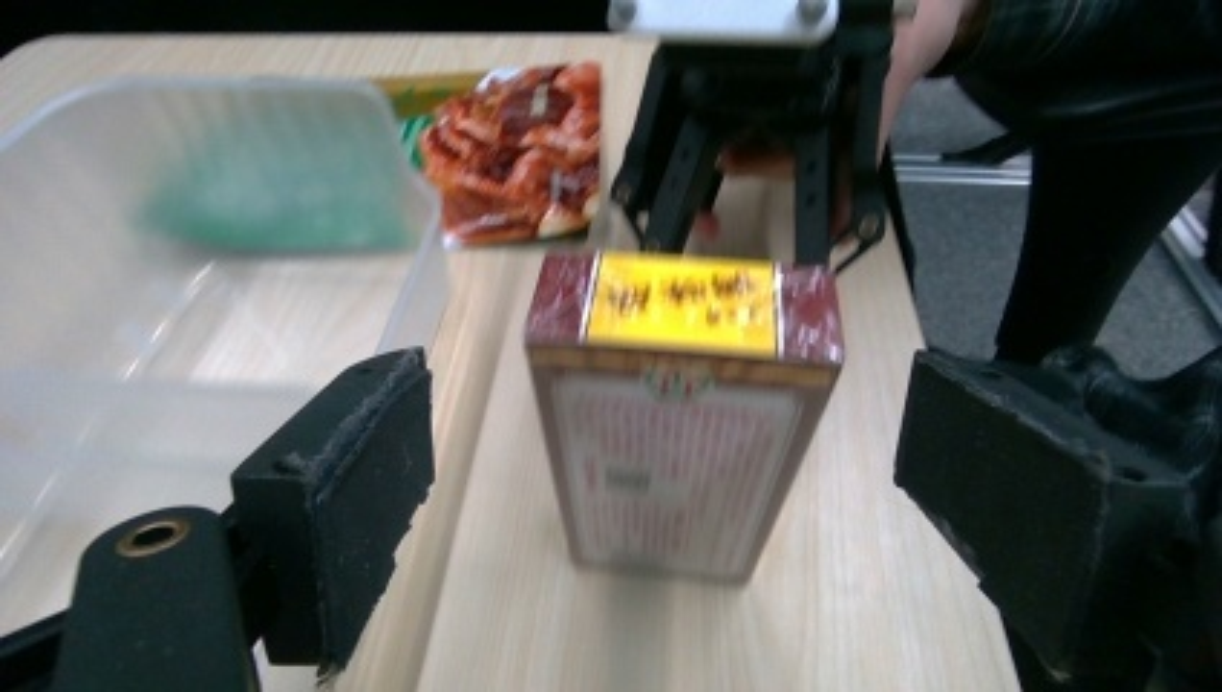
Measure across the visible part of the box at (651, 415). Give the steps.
Physical size: about 6.2 cm
Endpoints: (541, 409), (817, 425)
Size in pixels = sqrt((817 - 541)^2 + (425 - 409)^2) = 276 px
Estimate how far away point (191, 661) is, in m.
0.047
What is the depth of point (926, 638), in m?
0.194
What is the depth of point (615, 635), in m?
0.198
